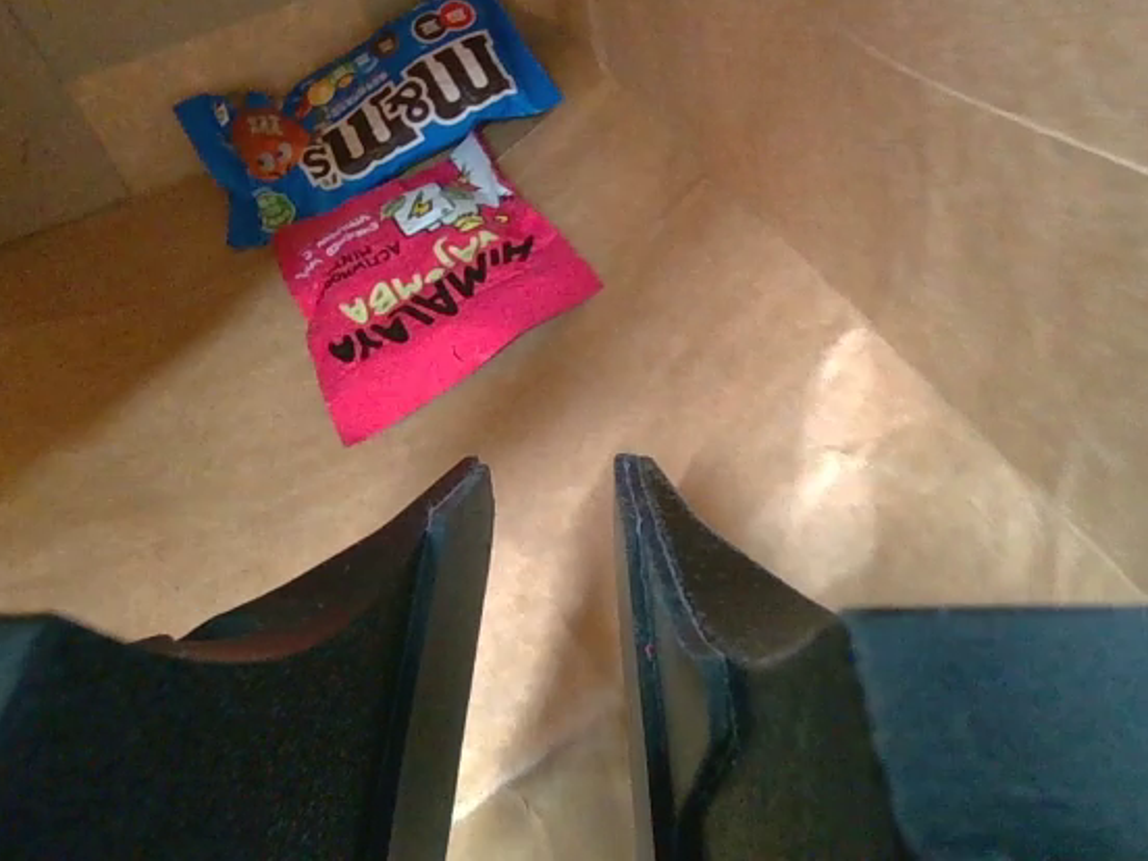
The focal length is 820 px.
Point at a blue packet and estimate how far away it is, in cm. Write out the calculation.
Pixel: (450, 65)
Opposite edges: (215, 176), (517, 36)
Apparent span = √((517 - 215)² + (176 - 36)²) = 333 px
Actual span ≈ 12.1 cm
Distance = focal length · actual span / apparent span = 820 · 12.1 / 333 = 29.8 cm
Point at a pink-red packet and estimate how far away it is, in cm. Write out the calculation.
Pixel: (412, 279)
Opposite edges: (307, 341), (547, 221)
Apparent span = √((547 - 307)² + (341 - 221)²) = 268 px
Actual span ≈ 8.5 cm
Distance = focal length · actual span / apparent span = 820 · 8.5 / 268 = 26.0 cm
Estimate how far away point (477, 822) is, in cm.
16.7
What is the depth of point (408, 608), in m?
0.08
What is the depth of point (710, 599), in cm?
8.1
